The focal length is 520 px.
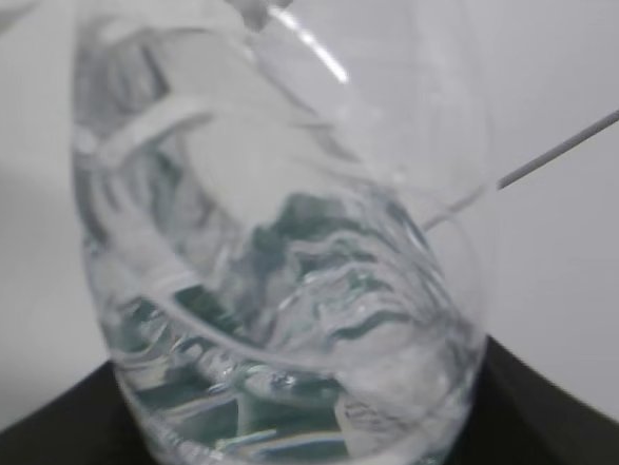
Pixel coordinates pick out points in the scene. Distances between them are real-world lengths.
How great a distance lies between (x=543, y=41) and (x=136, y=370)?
0.300 metres

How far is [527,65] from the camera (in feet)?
1.003

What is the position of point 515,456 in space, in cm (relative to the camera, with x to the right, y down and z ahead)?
(2.6, 2.9, 6.8)

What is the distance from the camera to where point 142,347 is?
9.5 centimetres

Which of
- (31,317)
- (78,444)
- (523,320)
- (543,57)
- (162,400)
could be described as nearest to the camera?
(78,444)

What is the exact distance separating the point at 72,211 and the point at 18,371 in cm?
9.7

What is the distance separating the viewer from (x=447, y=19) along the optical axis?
0.306 m

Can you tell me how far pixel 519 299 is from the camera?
348mm

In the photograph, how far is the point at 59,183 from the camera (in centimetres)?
29.3

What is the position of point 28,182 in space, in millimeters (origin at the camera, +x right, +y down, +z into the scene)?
(-150, -27, 279)

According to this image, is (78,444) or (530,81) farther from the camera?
(530,81)

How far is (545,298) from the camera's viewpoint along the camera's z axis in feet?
1.121

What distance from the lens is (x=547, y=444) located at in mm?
66

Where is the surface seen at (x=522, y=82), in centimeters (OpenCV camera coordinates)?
(12.8, -9.0, 31.0)

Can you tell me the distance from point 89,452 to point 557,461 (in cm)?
5.6

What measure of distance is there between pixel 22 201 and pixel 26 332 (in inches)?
2.83

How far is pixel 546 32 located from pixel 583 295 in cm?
16.4

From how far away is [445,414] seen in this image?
9.9 cm

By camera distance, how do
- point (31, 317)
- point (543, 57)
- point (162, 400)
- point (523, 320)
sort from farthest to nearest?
point (523, 320), point (543, 57), point (31, 317), point (162, 400)

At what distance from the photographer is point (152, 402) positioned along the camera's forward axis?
0.284 feet

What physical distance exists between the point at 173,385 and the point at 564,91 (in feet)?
0.955

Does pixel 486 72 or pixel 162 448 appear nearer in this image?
pixel 162 448

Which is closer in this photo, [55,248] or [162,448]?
[162,448]
